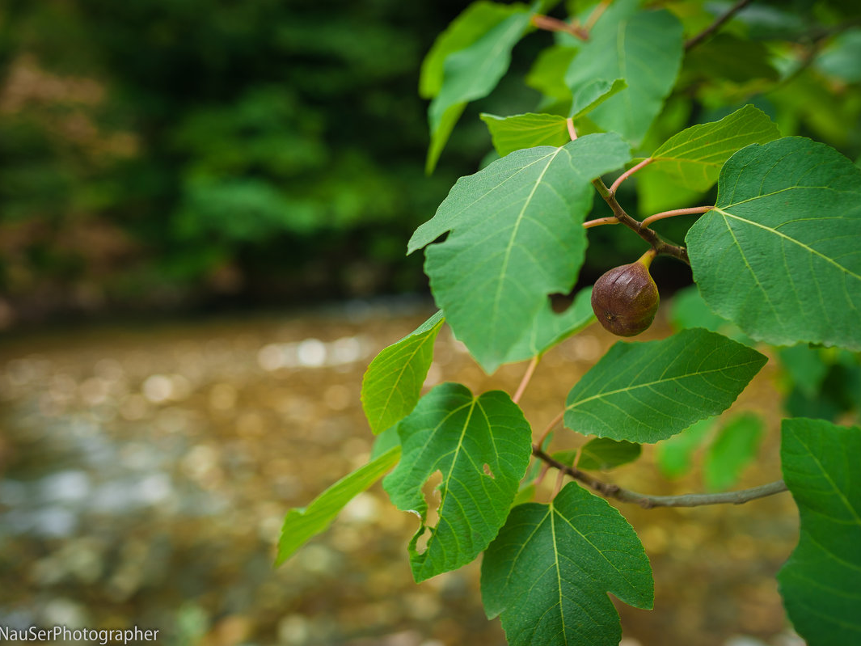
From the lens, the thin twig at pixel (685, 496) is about thirty-seven centimetres away.
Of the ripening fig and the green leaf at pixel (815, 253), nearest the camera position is the green leaf.
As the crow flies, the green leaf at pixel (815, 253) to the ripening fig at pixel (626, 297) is eight centimetres.
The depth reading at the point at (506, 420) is thirty-four centimetres.
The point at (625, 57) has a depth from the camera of forty-five centimetres.
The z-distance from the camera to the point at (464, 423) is thirty-five centimetres.
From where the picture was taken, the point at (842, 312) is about twenty-five centimetres away.
